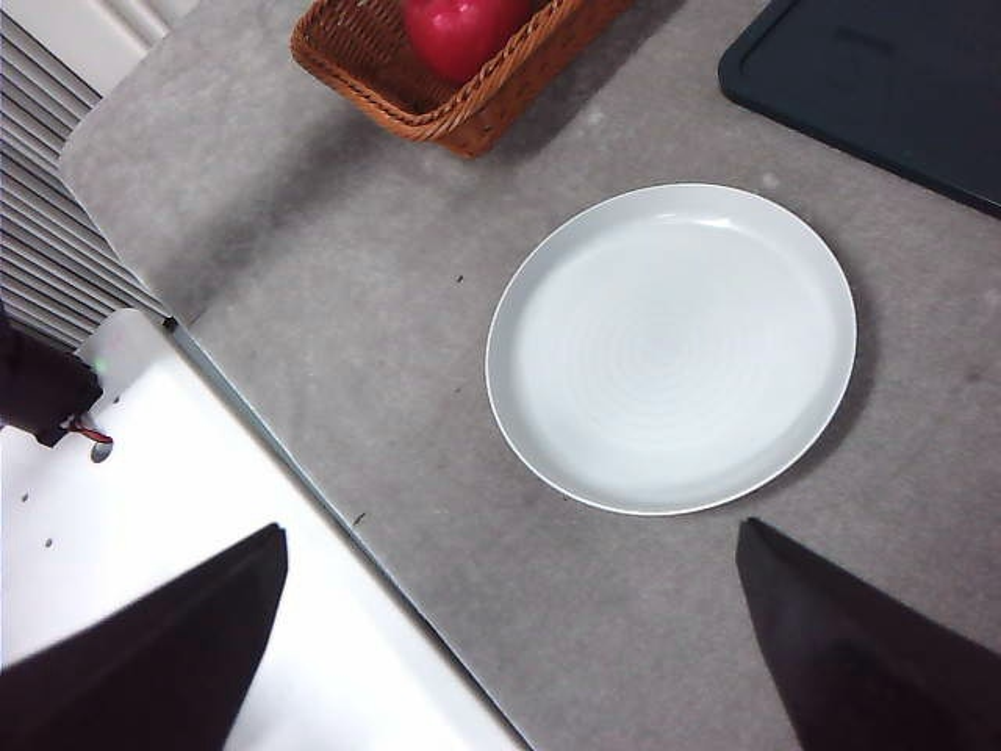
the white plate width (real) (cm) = 19
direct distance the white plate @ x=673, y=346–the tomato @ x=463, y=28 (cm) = 25
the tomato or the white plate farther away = tomato
